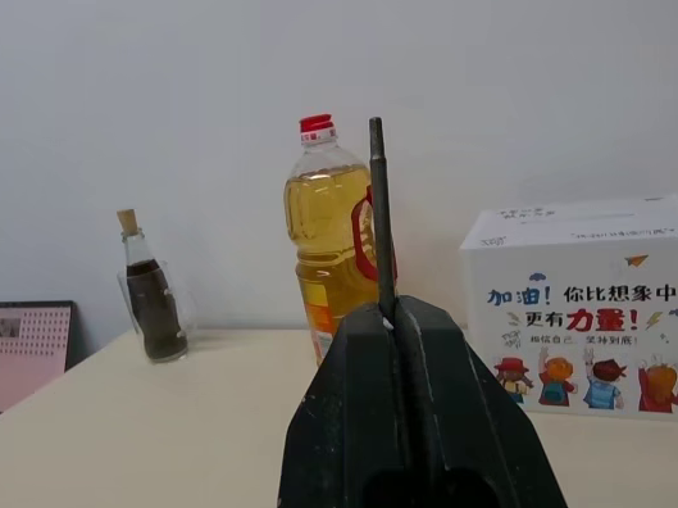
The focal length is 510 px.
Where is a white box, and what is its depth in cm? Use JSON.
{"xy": [588, 293], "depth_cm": 37.3}
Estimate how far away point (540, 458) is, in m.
0.06
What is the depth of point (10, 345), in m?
0.90
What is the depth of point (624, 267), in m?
0.36
